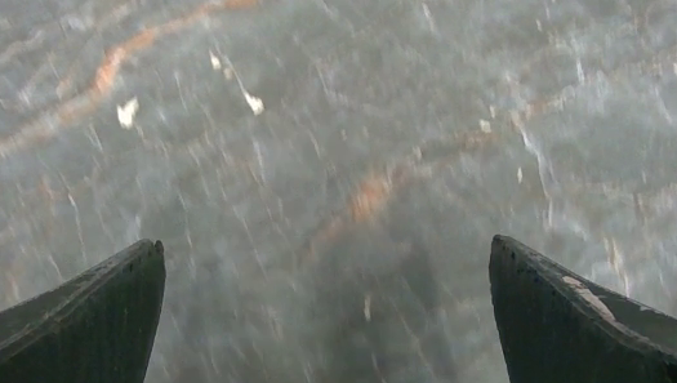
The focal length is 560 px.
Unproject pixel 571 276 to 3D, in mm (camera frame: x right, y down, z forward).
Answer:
(47, 17, 114)

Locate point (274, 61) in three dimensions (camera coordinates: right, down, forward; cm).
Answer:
(-2.5, -5.0, 21.4)

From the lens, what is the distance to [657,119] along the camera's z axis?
0.667 feet

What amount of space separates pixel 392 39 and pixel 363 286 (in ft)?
0.320

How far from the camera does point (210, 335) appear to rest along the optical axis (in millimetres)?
178

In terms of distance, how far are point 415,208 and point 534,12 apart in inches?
3.82

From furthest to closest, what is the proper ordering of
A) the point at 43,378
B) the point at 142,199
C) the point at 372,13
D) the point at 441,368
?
the point at 372,13 > the point at 142,199 > the point at 441,368 > the point at 43,378

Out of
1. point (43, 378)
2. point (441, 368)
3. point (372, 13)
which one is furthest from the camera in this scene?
point (372, 13)

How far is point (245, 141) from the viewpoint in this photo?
20.2cm

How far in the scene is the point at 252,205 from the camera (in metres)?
0.193

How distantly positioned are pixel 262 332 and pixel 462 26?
138 mm

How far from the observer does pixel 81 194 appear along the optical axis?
0.640ft

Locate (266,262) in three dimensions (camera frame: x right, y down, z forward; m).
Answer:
(-0.024, 0.024, 0.186)

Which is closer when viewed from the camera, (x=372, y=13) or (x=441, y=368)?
(x=441, y=368)

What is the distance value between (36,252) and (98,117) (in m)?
0.053

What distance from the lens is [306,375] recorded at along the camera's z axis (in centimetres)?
17.3

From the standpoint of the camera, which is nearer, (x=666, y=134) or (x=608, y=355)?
(x=608, y=355)

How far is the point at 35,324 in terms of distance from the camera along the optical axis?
9.0 cm

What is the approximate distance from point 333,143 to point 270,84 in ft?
0.113

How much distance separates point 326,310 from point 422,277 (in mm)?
33

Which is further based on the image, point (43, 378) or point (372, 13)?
point (372, 13)

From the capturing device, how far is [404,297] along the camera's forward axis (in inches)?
7.15

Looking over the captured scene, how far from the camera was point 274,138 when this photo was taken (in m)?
0.202
